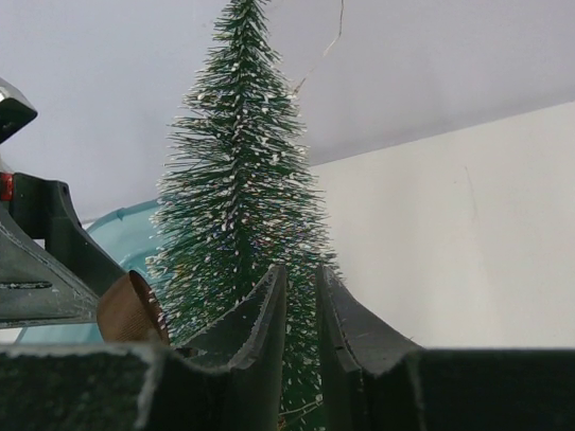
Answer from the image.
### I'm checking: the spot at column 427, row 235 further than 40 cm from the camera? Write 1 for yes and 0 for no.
1

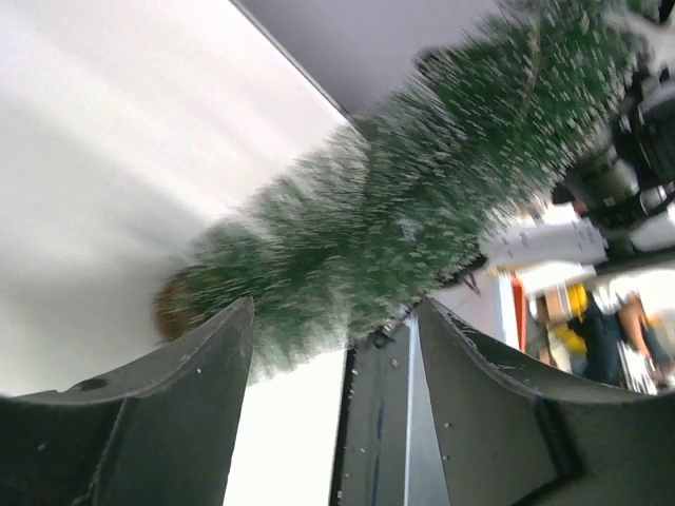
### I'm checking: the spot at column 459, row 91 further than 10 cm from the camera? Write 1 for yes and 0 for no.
1

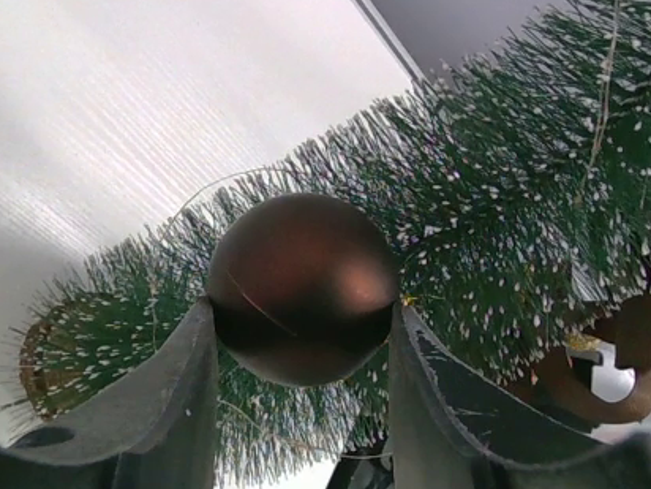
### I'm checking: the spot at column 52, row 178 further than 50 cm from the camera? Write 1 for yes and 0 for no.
0

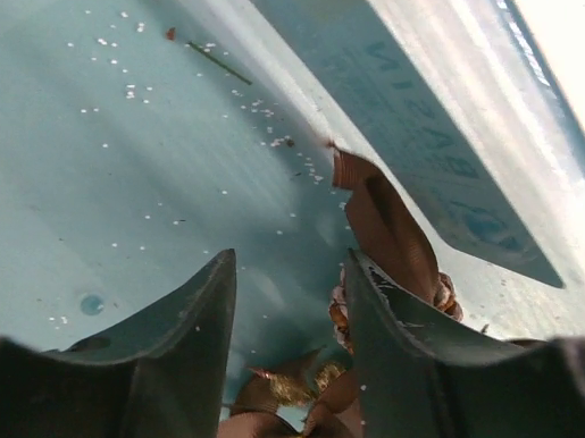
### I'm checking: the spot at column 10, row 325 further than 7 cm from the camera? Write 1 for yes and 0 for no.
1

